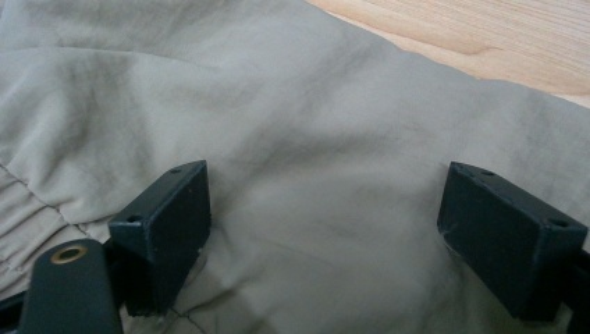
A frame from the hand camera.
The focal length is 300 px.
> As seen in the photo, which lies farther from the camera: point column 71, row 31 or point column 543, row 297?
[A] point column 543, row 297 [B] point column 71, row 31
B
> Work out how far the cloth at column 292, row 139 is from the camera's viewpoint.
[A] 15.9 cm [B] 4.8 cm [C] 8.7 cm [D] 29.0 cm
C
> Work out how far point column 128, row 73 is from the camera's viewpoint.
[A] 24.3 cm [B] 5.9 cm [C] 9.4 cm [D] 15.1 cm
C
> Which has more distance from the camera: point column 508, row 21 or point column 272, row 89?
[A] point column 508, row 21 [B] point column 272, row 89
A
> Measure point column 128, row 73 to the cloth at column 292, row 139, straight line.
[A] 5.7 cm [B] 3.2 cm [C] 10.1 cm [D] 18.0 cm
A
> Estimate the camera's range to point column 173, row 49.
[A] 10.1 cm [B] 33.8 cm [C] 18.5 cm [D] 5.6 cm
A
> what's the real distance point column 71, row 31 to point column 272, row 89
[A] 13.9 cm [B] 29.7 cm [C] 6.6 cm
C
